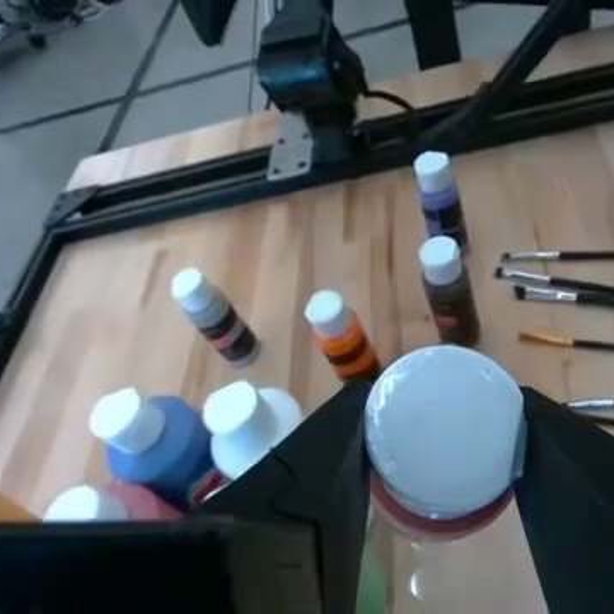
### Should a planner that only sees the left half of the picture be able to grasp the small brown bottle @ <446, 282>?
no

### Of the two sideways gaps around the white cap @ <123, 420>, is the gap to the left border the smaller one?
yes

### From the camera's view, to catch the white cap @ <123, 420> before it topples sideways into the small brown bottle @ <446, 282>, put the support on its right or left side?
right

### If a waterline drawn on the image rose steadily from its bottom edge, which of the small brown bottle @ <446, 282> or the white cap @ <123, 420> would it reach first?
the white cap

